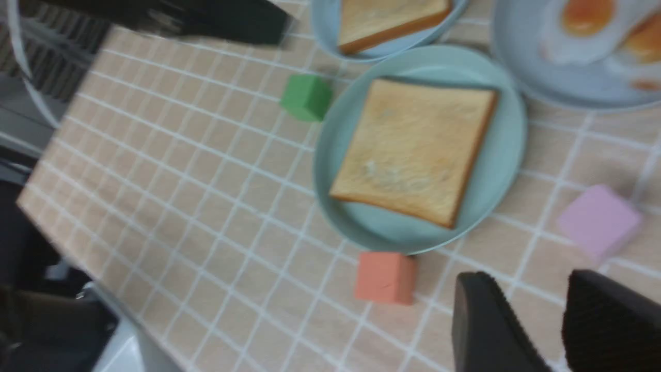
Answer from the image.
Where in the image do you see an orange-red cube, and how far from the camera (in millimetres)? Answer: (385, 276), 360 millimeters
